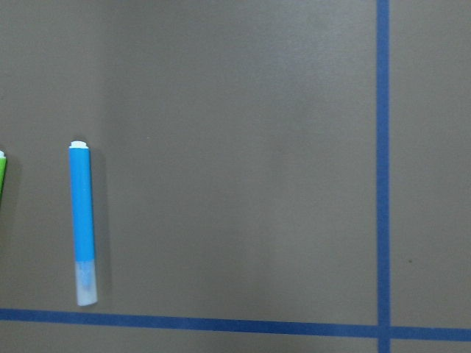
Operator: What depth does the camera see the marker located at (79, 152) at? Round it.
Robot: 28 centimeters
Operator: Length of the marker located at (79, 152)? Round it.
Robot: 14 centimeters
